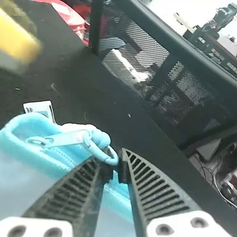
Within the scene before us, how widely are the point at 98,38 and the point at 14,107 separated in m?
0.290

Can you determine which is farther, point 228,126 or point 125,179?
point 228,126

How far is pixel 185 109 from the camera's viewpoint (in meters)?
0.504

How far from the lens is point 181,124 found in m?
0.528

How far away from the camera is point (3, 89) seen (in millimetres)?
367

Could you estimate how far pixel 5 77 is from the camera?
38.3cm

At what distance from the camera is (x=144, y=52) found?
1.602ft

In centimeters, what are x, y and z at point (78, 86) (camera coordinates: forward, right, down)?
(44.2, -7.8, -6.3)

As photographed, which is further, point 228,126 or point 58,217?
point 228,126

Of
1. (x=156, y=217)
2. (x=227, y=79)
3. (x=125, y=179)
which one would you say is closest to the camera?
(x=156, y=217)

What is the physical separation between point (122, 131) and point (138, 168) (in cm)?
30.7

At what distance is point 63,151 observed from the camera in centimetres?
14.1

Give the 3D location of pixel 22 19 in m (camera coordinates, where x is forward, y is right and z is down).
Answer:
(0.498, -0.206, -0.212)

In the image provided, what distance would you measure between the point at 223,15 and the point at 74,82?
3.015 ft

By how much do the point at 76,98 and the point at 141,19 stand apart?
8.07 inches

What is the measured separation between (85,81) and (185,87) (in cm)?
21.1

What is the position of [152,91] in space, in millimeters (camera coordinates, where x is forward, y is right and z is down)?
(526, 82, -66)

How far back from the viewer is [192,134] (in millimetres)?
530

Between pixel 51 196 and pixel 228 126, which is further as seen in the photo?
pixel 228 126

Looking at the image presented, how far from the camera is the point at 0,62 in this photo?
399mm

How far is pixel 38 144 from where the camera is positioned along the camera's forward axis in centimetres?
13.5

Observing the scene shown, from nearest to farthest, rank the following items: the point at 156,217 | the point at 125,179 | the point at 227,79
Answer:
the point at 156,217, the point at 125,179, the point at 227,79

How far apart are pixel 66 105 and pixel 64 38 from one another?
0.659 feet
